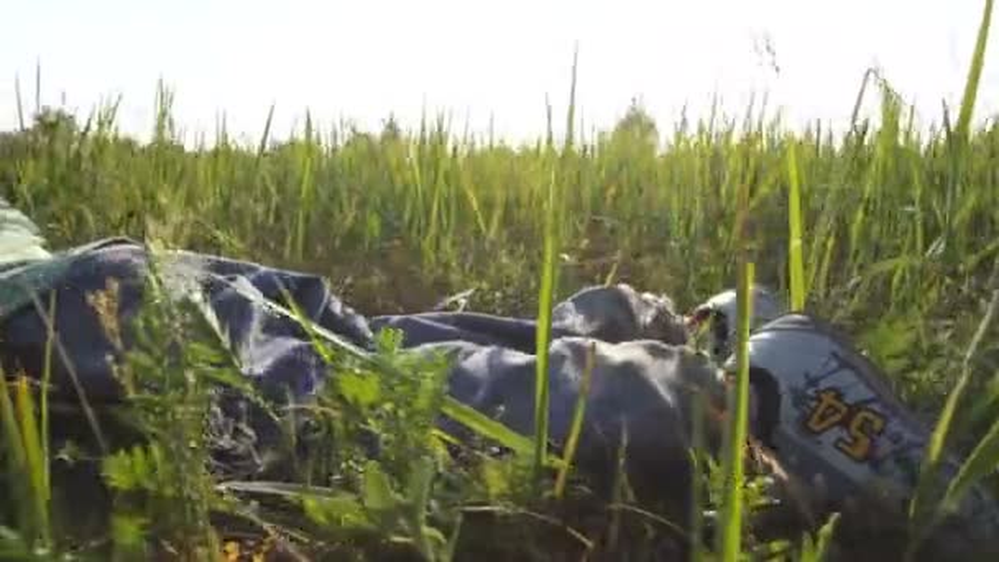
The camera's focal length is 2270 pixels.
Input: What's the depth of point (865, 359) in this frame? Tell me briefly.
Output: Depth: 2.15 m.
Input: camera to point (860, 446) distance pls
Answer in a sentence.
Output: It's 2.07 m away.
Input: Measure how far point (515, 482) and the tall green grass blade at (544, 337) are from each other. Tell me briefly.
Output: approx 0.12 m
